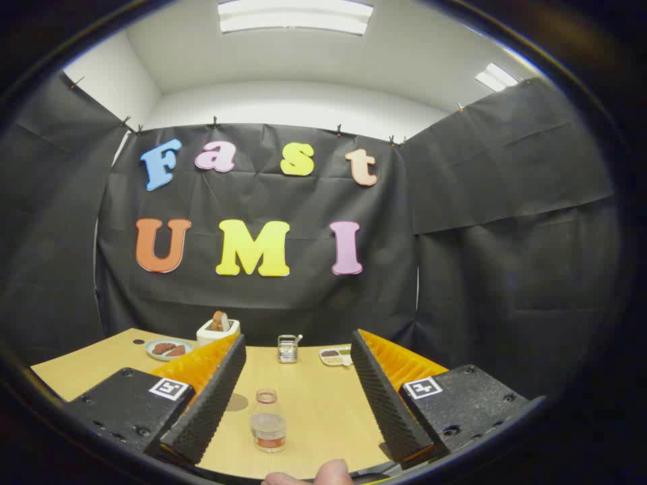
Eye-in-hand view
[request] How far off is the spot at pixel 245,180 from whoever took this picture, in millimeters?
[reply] 1107 mm.
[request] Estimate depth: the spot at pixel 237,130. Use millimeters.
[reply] 1184 mm.
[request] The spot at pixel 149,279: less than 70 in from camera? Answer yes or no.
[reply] Yes.
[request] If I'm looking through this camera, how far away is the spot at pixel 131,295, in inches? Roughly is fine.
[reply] 31 in.
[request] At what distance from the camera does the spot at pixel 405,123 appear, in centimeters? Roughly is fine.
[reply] 155 cm.
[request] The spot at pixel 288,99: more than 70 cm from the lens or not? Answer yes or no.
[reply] Yes.
